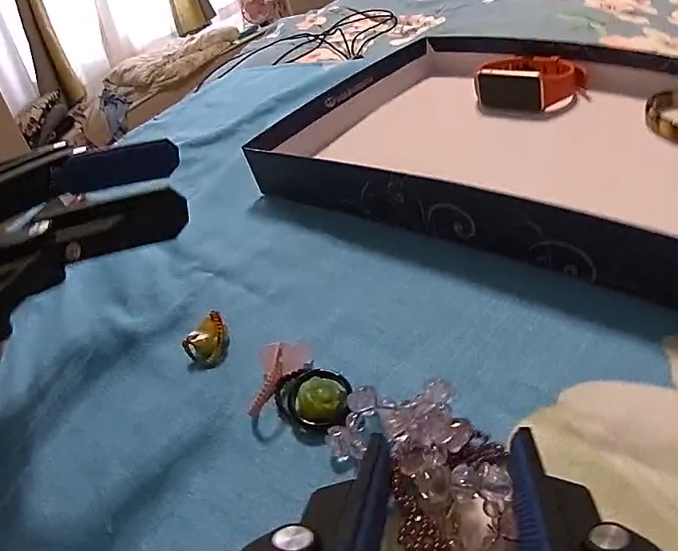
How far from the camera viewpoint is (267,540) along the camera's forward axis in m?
0.076

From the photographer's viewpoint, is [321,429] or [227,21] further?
[227,21]

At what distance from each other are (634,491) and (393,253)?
0.447ft

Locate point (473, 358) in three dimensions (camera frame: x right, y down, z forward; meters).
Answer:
(0.044, 0.027, 0.156)

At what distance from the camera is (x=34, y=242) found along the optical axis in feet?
0.421

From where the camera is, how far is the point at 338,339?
0.599ft

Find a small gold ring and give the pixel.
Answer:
(207,338)

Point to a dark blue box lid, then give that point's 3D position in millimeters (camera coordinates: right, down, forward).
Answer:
[549, 246], at (74, -11, 164)

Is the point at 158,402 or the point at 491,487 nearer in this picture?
the point at 491,487

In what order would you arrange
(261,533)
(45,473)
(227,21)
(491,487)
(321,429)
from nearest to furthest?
(491,487), (261,533), (321,429), (45,473), (227,21)

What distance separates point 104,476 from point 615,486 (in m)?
0.185

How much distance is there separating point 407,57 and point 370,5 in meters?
0.935

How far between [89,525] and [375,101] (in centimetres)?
30.6

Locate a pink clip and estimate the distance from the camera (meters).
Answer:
(277, 374), 0.174 meters

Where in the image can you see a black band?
(317, 398)

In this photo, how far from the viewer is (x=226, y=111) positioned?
0.455 m

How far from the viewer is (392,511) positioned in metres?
0.118

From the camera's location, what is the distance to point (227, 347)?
0.201 metres

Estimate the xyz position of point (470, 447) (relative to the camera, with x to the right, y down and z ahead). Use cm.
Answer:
(3.3, 4.5, 11.9)

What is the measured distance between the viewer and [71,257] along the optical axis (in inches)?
5.36

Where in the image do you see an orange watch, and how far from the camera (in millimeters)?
[529, 86], 257 millimeters

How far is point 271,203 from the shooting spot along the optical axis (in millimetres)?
280
